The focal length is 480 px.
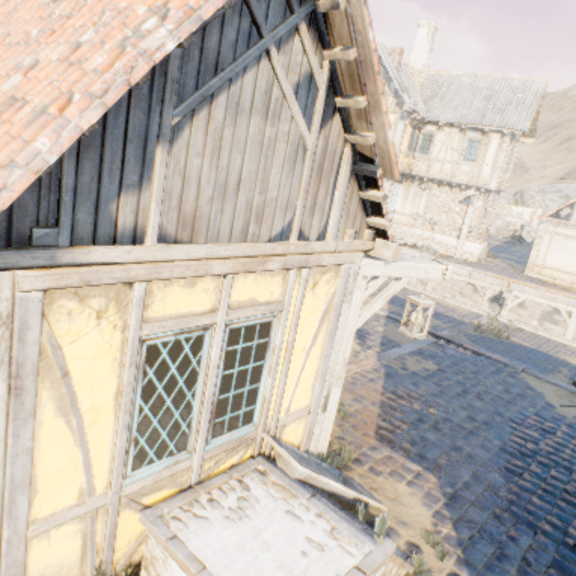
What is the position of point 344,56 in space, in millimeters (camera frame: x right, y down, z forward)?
(470, -1965, 4032)

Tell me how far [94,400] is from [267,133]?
8.19ft

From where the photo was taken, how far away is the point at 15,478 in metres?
3.19

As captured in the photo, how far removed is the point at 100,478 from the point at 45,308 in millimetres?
1582

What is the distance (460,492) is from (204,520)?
3955 millimetres

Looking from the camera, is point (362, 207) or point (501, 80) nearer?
point (362, 207)

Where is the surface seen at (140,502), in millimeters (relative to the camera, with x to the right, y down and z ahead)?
(-1292, 1863, 4227)

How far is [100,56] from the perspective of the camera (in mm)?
2752

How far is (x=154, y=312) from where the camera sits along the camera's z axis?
366 cm

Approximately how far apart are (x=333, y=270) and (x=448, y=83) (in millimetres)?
26302

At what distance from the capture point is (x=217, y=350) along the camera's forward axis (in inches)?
169

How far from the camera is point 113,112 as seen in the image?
2939 millimetres

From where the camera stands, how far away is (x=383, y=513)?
5.69m

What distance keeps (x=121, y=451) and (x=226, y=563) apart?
1.22 metres

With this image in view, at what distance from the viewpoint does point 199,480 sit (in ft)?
15.5

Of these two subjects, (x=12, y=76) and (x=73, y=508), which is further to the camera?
(x=73, y=508)

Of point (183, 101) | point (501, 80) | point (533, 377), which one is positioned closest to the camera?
point (183, 101)

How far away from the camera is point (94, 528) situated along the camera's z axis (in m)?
3.88

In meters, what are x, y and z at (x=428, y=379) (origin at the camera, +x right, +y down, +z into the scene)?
(2.88, 1.85, 10.15)

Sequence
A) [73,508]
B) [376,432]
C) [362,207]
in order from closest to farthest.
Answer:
[73,508], [362,207], [376,432]

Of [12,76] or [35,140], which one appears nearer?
[35,140]

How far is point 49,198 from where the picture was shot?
9.23 ft

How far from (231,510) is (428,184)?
26224mm
